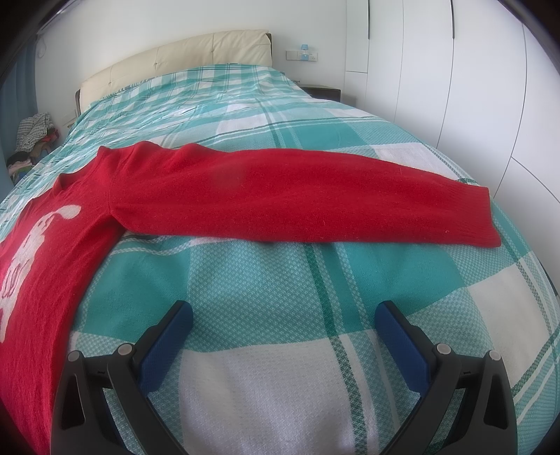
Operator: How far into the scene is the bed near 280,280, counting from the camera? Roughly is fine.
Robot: Around 12cm.
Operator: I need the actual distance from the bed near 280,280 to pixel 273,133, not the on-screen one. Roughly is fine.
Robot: Around 20cm.
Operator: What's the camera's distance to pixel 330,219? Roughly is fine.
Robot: Around 13cm.
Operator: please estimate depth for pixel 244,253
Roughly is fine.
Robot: Around 13cm.
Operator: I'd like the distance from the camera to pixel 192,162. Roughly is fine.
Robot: Around 20cm.
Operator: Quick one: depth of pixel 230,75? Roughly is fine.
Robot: Around 102cm.
